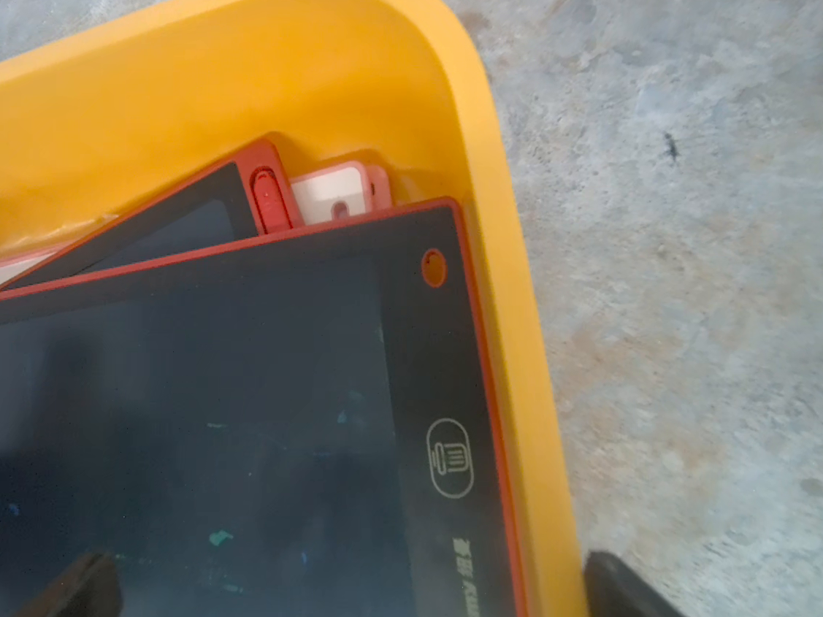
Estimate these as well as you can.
<question>What lateral and vertical jog brings the TCP onto the line toward the pale pink tablet at pixel 337,196?</question>
<answer>Left by 0.3 in / up by 1.6 in</answer>
<question>By how much should the gripper move forward to bring its tips level with the pale pink tablet at pixel 337,196?</question>
<answer>4.2 in</answer>
